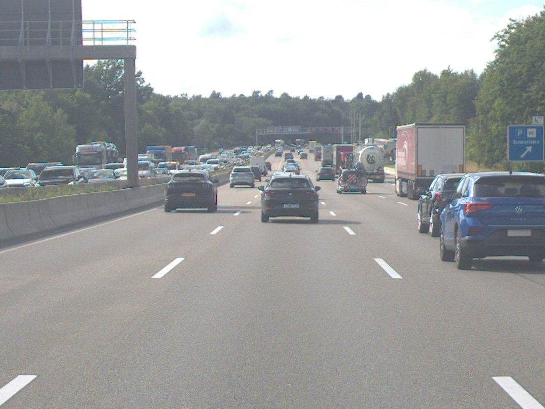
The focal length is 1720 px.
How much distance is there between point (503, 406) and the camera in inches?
445

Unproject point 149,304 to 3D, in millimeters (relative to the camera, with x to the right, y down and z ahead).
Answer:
(-1389, 1128, 19413)

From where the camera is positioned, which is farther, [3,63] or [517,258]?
[3,63]

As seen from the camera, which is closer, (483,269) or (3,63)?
(483,269)

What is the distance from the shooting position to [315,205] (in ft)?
165

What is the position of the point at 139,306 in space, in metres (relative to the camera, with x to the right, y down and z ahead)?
(-1.49, 1.14, 19.27)

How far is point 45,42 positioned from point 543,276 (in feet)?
184

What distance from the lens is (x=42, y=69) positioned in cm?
8016

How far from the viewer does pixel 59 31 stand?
8007 centimetres

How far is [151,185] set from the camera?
7200cm

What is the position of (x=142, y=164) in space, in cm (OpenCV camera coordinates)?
(-595, -184, 7874)

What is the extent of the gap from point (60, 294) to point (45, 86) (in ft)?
196

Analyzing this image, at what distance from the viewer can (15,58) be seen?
7996cm

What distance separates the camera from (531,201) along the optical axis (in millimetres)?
25267

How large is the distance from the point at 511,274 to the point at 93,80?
185 feet

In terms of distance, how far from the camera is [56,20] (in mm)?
79973

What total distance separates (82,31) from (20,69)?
334 centimetres

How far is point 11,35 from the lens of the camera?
3093 inches

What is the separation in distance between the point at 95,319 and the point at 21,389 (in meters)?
5.65

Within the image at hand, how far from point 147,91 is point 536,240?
54849 millimetres
